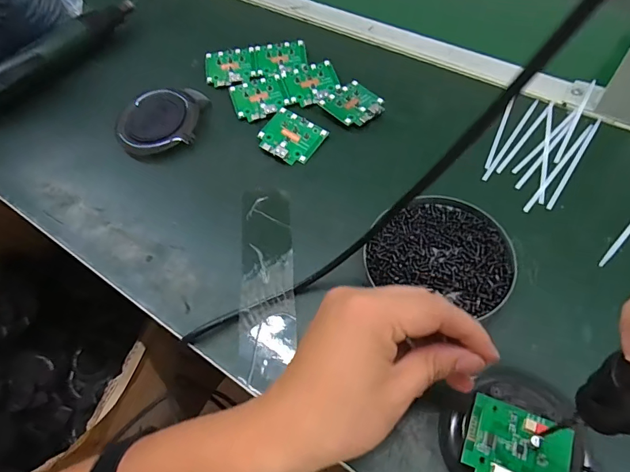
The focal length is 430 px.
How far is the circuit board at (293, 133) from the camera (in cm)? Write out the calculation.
Endpoints: (266, 123), (315, 152)
Real size ~ 5.7 cm
Size in pixels = sqrt((315 - 266)**2 + (152 - 123)**2) = 57 px
Depth = focal length * real size / size in pixels = 430 * 5.7 / 57 = 43.0 cm
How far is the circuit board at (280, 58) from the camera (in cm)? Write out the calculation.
Endpoints: (253, 61), (306, 53)
Real size ~ 6.2 cm
Size in pixels = sqrt((306 - 253)**2 + (61 - 53)**2) = 54 px
Depth = focal length * real size / size in pixels = 430 * 6.2 / 54 = 49.4 cm
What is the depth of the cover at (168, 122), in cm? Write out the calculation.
Endpoints: (115, 132), (209, 103)
Real size ~ 10.3 cm
Size in pixels = sqrt((209 - 115)**2 + (132 - 103)**2) = 98 px
Depth = focal length * real size / size in pixels = 430 * 10.3 / 98 = 45.2 cm
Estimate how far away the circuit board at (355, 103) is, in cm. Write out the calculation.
Endpoints: (317, 103), (384, 110)
Real size ~ 7.1 cm
Size in pixels = sqrt((384 - 317)**2 + (110 - 103)**2) = 67 px
Depth = focal length * real size / size in pixels = 430 * 7.1 / 67 = 45.6 cm
